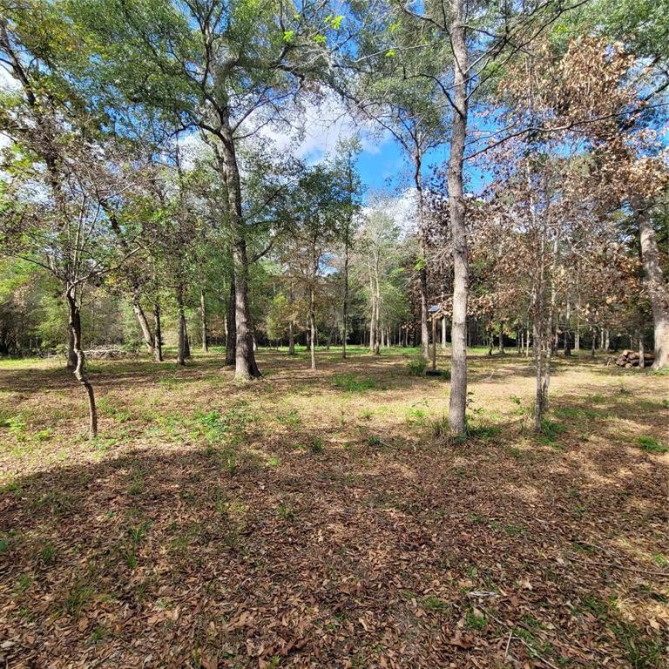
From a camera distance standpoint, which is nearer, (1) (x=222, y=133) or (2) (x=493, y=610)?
(2) (x=493, y=610)

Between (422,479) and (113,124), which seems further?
(113,124)

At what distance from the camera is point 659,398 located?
29.6ft

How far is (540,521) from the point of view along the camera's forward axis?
3545mm

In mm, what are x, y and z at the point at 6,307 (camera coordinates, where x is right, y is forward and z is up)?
(-26713, 24281, 2164)

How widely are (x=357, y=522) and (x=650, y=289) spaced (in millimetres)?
10643

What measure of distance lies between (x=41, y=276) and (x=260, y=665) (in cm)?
1432

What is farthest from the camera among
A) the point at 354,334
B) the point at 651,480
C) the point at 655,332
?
the point at 354,334

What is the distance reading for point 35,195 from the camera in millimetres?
5074

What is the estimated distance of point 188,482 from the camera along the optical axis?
4266mm

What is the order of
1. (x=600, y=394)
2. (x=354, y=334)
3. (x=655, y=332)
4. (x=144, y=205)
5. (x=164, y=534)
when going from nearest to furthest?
(x=164, y=534) → (x=144, y=205) → (x=600, y=394) → (x=655, y=332) → (x=354, y=334)

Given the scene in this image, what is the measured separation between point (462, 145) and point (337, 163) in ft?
25.1

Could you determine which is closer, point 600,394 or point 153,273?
point 153,273

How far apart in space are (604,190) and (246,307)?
33.9 ft

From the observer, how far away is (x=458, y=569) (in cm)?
284

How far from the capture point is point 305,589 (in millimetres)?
2611

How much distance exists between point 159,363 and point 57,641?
17052 millimetres

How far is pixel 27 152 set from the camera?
512cm

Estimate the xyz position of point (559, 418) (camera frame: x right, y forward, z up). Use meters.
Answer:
(5.50, 7.28, -2.05)

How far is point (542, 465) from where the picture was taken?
194 inches

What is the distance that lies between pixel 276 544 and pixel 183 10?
1332 centimetres

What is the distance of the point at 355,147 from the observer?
12.8 meters

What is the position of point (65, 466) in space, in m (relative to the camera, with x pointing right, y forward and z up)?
(-4.12, 4.57, -2.02)
